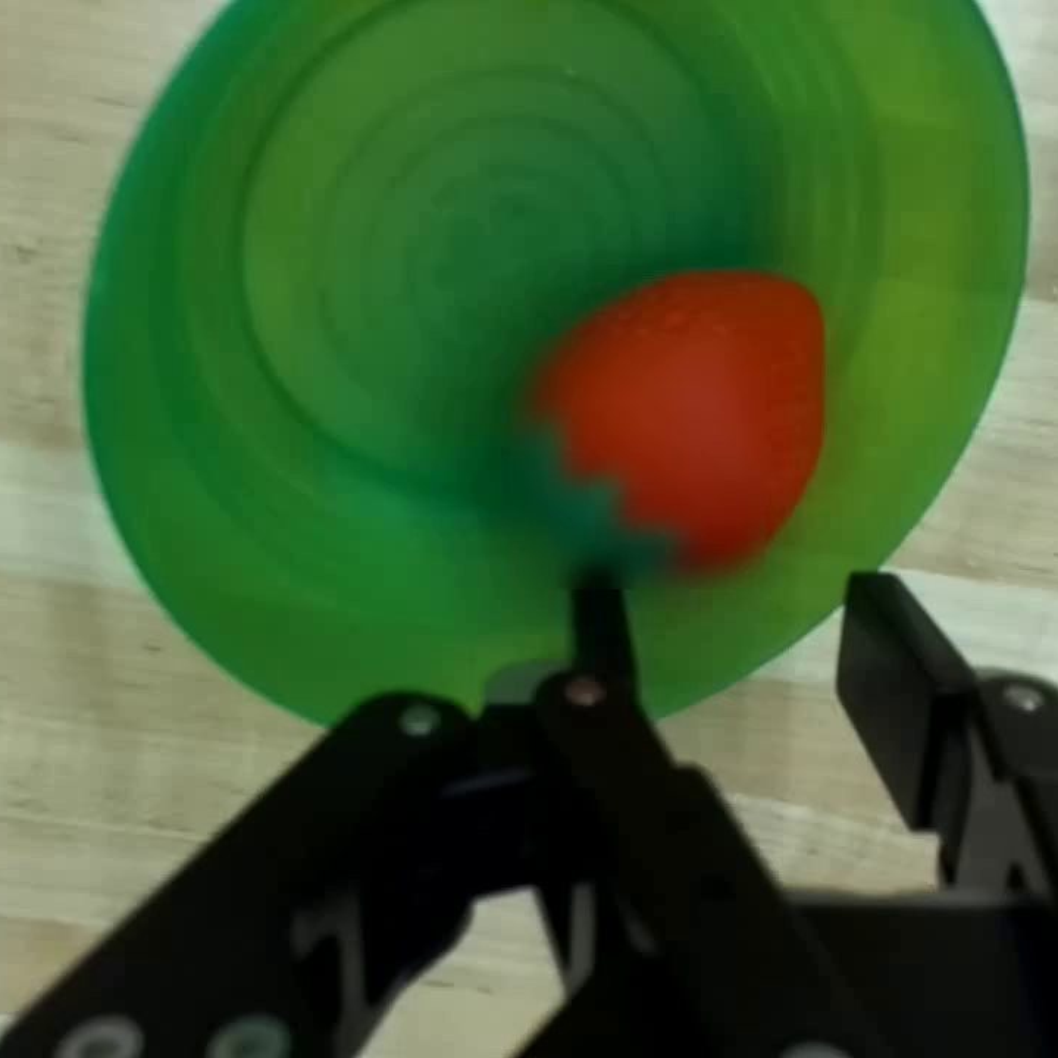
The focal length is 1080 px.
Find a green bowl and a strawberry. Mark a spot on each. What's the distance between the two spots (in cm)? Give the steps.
Green bowl: at (432, 263), depth ≈ 18.1 cm
Strawberry: at (703, 412), depth ≈ 15.7 cm
Difference across the image ≈ 5.0 cm
Depth difference = 18.1 − 15.7 = 2.4 cm
Straight-line distance = √(difference across the image² + depth difference²) = √(5.0² + 2.4²) = 5.5 cm
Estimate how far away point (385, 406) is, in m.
0.187
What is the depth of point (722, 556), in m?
0.168
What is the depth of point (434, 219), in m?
0.179
